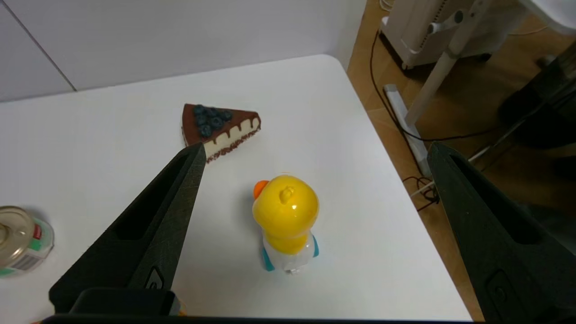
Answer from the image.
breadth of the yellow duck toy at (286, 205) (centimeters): 4.4
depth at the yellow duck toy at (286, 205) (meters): 0.222
